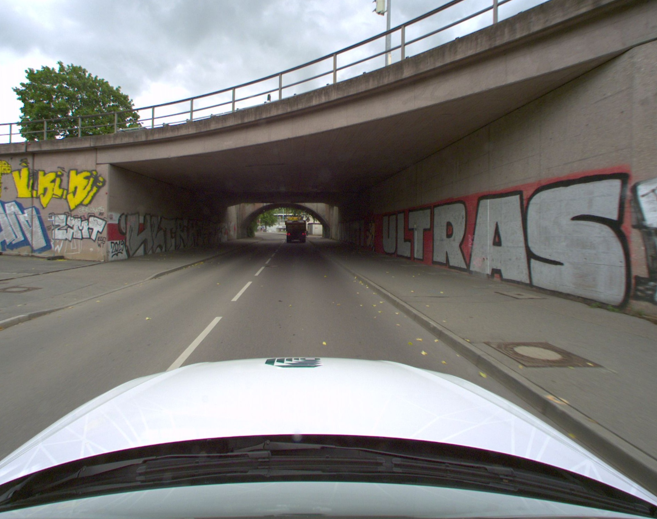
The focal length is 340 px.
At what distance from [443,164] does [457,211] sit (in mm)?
2195

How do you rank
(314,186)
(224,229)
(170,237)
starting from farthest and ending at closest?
(224,229) → (314,186) → (170,237)

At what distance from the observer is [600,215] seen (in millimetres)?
6800

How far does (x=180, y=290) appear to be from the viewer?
879 centimetres

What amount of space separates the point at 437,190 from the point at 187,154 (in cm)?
1006

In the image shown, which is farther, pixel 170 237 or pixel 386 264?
pixel 170 237

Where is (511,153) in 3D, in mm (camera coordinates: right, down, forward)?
(4689, -2747, 9166)

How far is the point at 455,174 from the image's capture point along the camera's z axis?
40.0 feet

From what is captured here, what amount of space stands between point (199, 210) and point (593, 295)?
27258 millimetres

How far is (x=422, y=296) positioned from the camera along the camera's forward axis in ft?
25.5

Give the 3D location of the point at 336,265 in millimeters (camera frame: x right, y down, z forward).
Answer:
(288, 256, 15530)

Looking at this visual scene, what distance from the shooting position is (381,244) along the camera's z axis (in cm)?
2206

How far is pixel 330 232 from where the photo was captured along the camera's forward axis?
5180 cm

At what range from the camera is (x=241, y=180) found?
792 inches

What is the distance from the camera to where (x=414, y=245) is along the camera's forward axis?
1623cm

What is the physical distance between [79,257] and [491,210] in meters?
16.6

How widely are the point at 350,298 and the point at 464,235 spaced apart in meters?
5.55

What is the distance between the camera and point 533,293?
27.2 ft

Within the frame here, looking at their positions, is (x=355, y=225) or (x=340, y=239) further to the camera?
(x=340, y=239)

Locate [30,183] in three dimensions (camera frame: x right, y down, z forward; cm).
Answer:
(-1438, -355, 1437)

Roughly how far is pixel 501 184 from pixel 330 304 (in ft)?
19.5

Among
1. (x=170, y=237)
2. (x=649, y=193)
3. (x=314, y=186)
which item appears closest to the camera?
(x=649, y=193)
